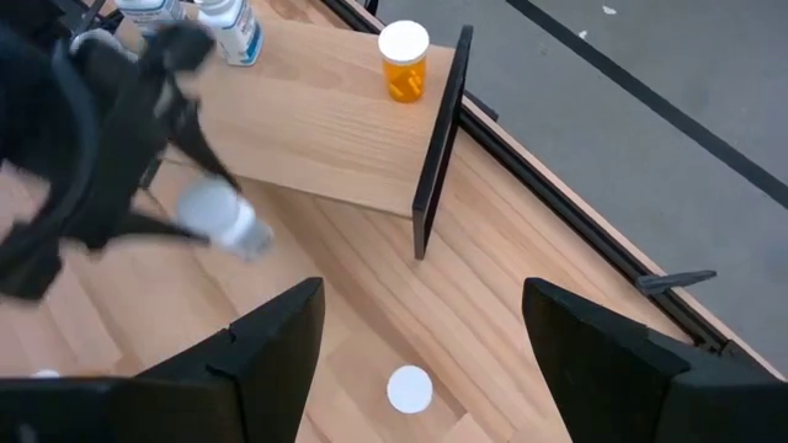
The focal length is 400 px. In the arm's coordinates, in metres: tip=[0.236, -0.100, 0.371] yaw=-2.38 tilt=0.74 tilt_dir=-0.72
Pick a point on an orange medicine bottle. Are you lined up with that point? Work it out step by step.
Orange medicine bottle: pixel (403, 38)
Where the gripper would land if lowered straight down: (428, 358)
Error right in the image ≈ -0.014 m
Error up in the image ≈ 0.256 m
Image right, in the arm's axes = (cos(yaw), sin(yaw)) = (cos(-2.38), sin(-2.38)) = (-0.724, -0.690)
Image up, in the arm's axes = (-sin(yaw), cos(yaw)) = (0.690, -0.724)
Move = error right · image right + error up · image up = -0.014 · (-0.724, -0.690) + 0.256 · (0.690, -0.724) = (0.187, -0.176) m
Target = tip + move = (0.236, -0.100) + (0.187, -0.176) = (0.423, -0.276) m
Length of the move = √(0.187² + (-0.176)²) = 0.257 m
Lined up (within 0.02 m)? 0.257 ≥ 0.02, so no
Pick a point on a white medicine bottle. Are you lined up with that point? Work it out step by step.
White medicine bottle: pixel (244, 43)
Where the gripper would land if lowered straight down: (428, 358)
Error right in the image ≈ -0.178 m
Error up in the image ≈ 0.297 m
Image right, in the arm's axes = (cos(yaw), sin(yaw)) = (cos(-2.38), sin(-2.38)) = (-0.724, -0.690)
Image up, in the arm's axes = (-sin(yaw), cos(yaw)) = (0.690, -0.724)
Move = error right · image right + error up · image up = -0.178 · (-0.724, -0.690) + 0.297 · (0.690, -0.724) = (0.334, -0.092) m
Target = tip + move = (0.236, -0.100) + (0.334, -0.092) = (0.570, -0.192) m
Length of the move = √(0.334² + (-0.092)²) = 0.346 m
Lined up (within 0.02 m)? 0.346 ≥ 0.02, so no
